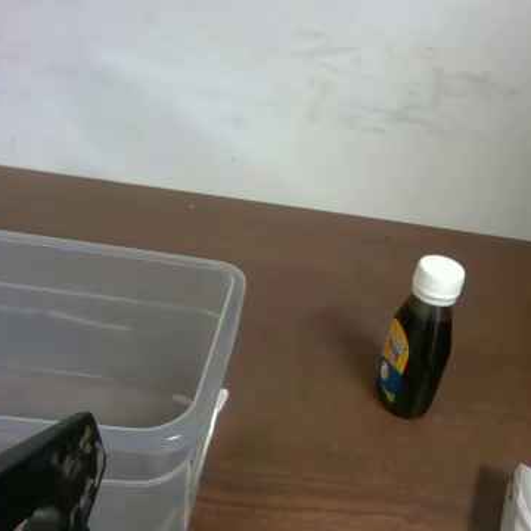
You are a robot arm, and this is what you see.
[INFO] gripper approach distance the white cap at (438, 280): 19 centimetres
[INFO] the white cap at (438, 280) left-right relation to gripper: right
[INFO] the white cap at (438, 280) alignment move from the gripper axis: 6 centimetres right / 6 centimetres down
